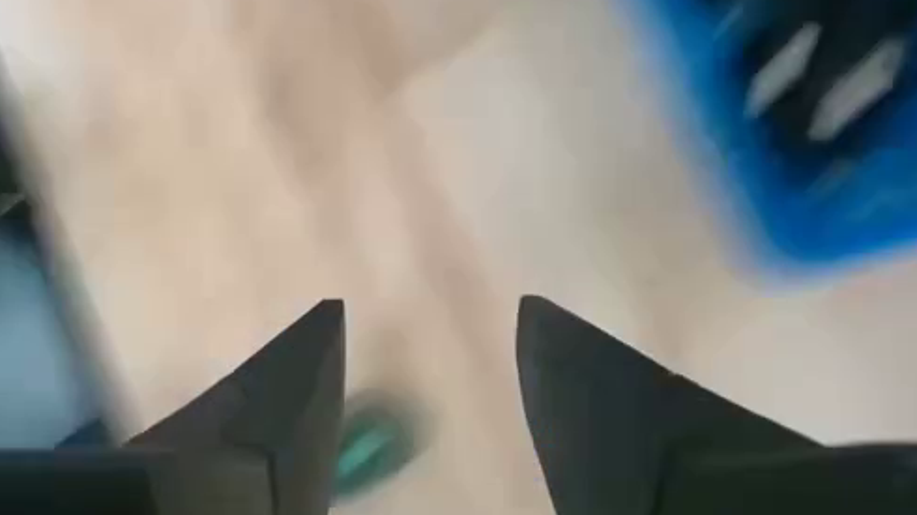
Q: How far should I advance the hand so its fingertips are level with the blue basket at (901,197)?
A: Estimated 0.03 metres.
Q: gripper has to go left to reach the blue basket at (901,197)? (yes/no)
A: no
